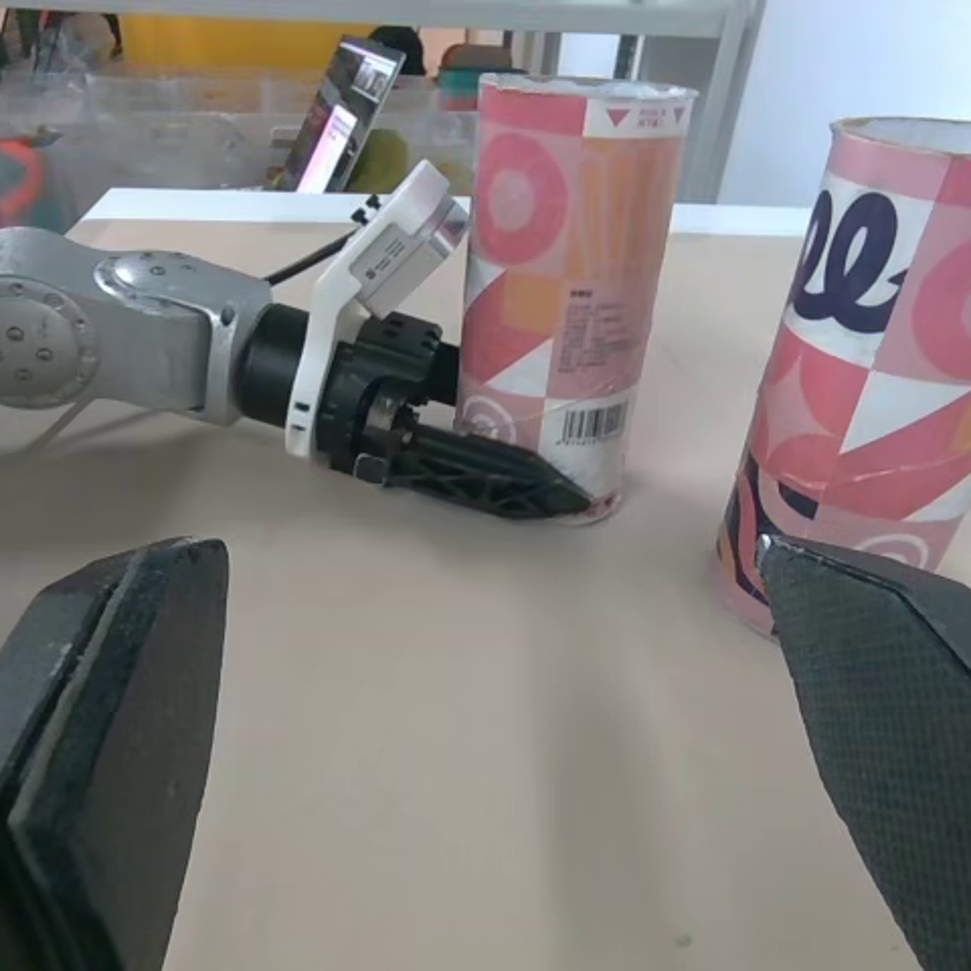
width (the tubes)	0.06 m
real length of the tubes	0.12 m
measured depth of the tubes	0.25 m
